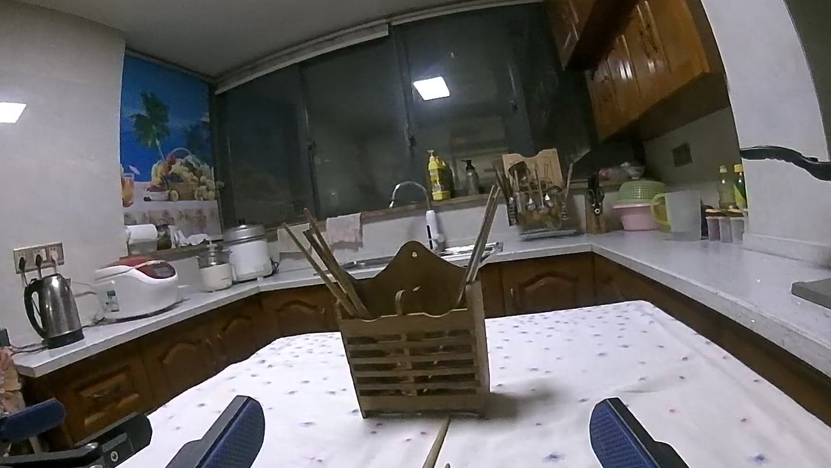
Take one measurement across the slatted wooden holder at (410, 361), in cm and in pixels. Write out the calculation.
True span ≈ 18.8 cm
Edge pixels: (405, 245), (419, 412)
Span in the image = √((419 - 405)² + (412 - 245)²) = 168 px
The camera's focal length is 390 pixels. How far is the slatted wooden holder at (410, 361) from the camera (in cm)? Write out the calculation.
Distance from the camera = focal length · true span / span in the image = 390 · 18.8 / 168 = 43.6 cm
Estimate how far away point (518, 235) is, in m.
1.878
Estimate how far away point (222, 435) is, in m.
0.083
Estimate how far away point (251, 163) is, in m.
2.374
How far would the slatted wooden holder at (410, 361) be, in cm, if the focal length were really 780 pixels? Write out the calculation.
Distance from the camera = focal length · true span / span in the image = 780 · 18.8 / 168 = 87.3 cm
